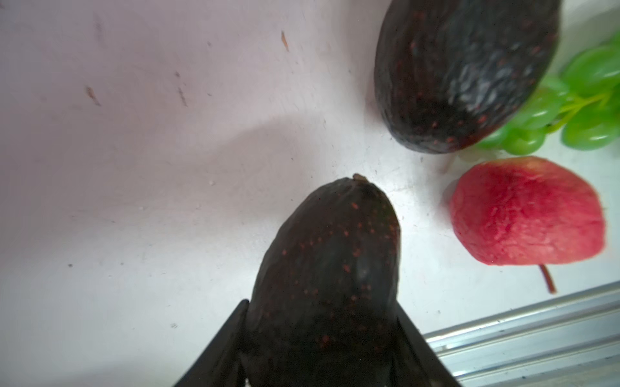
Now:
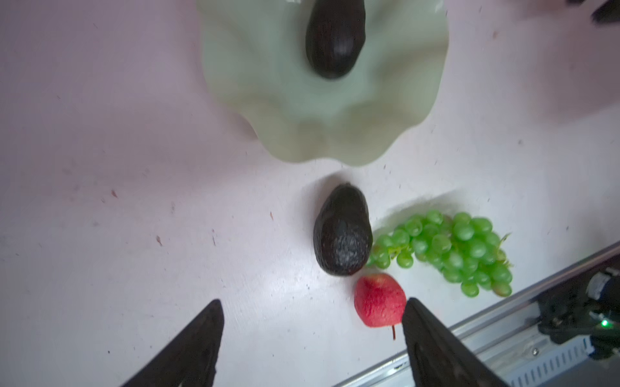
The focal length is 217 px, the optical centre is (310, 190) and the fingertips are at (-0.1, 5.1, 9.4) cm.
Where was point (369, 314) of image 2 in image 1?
[505, 236]
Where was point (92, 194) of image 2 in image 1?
out of view
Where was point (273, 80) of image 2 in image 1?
out of view
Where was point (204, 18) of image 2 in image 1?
out of view
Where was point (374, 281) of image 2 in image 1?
[519, 167]
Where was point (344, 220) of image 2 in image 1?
out of view
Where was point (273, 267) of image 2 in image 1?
[292, 150]
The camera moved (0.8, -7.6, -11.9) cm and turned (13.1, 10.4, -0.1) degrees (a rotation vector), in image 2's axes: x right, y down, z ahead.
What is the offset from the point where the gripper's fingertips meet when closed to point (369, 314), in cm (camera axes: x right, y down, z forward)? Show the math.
In image 1: (505, 236)
Lens distortion: small
Corrected for the turn = (505, 236) rotated by (-13.1, -10.4, 0.1) degrees = (454, 282)
Disparity in x = 454 - 369 = 85 px
Pixels from centre = 454 - 310 = 144 px
Depth = (focal length * move right - pixels from centre * move ahead) / disparity = (217 * 0.8 - 144 * (-11.9)) / 85 = (173.6 - (-1713.6)) / 85 = 1887.2 / 85 = 22.2 cm
Right of the camera ≈ 6.0 cm
Down from the camera ≈ 11.9 cm
From the fingertips = (right, down, depth) - fingertips = (6.0, 11.9, 22.2) - (-0.1, 5.1, 9.4) = (6.1, 6.8, 12.8) cm
Is that point where the fingertips would close? no
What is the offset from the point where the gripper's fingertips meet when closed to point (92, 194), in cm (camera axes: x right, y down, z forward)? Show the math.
In image 1: out of view, so can't triangulate
Depth by eye ≈ 22.2 cm
Right of the camera = (x - centre x) * depth / focal length = (92 - 310) * 22.2 / 217 = -22.3 cm
Down from the camera = (y - centre y) * depth / focal length = (194 - 190) * 22.2 / 217 = 0.4 cm
From the fingertips = (right, down, depth) - fingertips = (-22.3, 0.4, 22.2) - (-0.1, 5.1, 9.4) = (-22.2, -4.7, 12.8) cm
Is that point where the fingertips would close? no
